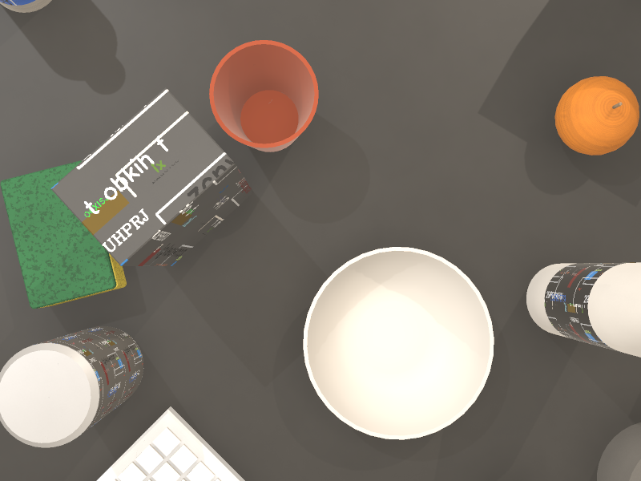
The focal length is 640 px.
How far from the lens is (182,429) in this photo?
0.508m

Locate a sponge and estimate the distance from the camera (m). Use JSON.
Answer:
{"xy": [55, 243], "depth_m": 0.490}

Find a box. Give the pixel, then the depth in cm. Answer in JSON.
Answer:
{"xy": [154, 186], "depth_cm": 37.9}

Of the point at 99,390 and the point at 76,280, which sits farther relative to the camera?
the point at 76,280

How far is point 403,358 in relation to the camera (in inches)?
20.70

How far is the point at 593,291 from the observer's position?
1.367ft

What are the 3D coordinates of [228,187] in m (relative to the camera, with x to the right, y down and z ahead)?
(-0.062, -0.036, 0.431)

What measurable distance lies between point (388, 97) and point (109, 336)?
0.972ft

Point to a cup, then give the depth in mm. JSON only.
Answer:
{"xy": [264, 94], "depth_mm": 531}

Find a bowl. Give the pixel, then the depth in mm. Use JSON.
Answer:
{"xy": [398, 343], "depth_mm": 526}

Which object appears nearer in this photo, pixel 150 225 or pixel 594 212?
pixel 150 225

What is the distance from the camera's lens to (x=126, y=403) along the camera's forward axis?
0.522 metres

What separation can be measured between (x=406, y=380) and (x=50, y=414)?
271mm

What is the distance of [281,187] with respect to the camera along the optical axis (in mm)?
532

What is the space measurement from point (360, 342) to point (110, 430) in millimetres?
217

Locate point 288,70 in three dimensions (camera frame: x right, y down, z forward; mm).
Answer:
(-25, -130, 485)

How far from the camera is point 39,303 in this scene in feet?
1.601

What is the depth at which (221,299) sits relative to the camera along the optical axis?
52.7 cm

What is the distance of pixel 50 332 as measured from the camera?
522mm

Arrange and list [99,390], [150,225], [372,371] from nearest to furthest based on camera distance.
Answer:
[150,225] < [99,390] < [372,371]

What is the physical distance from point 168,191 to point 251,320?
7.04 inches
